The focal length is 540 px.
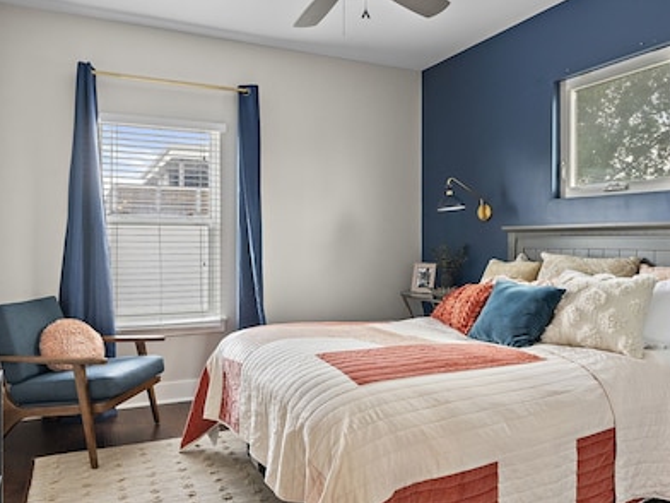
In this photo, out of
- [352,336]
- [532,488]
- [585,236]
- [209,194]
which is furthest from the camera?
[209,194]

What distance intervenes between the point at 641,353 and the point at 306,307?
2688mm

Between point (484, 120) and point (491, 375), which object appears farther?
point (484, 120)

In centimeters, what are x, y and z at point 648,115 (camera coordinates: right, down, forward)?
(182, -79, 320)

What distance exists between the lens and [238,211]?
4.23 meters

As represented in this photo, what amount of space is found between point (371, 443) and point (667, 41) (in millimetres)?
2813

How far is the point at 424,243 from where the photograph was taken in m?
5.09

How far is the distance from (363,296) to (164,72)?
248 centimetres

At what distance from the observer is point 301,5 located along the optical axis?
368cm

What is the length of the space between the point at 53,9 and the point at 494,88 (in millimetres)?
3274

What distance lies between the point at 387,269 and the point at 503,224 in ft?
3.91

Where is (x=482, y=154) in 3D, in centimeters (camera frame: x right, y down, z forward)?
(118, -78, 437)

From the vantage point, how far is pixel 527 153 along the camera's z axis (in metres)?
3.96

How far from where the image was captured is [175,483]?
2685mm

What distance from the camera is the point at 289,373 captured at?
219 cm

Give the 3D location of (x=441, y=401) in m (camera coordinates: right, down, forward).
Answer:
(0.36, 0.51, 1.88)

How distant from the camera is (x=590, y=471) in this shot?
6.81 feet

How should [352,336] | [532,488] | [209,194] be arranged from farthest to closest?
[209,194] > [352,336] > [532,488]

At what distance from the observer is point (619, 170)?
3.37m

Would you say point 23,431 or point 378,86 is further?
point 378,86

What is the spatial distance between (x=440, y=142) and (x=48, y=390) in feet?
11.9

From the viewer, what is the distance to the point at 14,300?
3.62 meters

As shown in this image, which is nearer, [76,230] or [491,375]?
[491,375]
